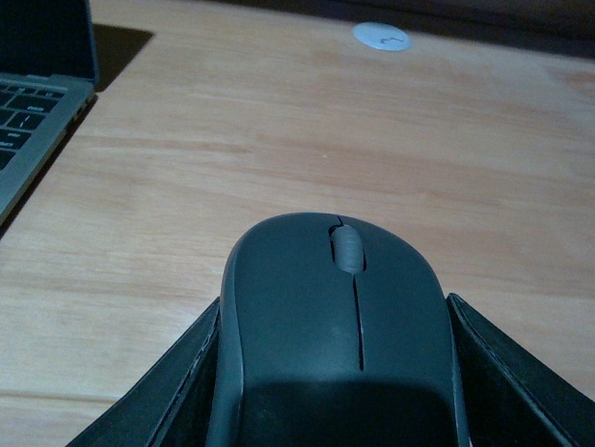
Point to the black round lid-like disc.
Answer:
I can't find the black round lid-like disc in this picture.
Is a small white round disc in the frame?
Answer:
yes
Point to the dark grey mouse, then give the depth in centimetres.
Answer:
x=339, y=327, 7.6 centimetres
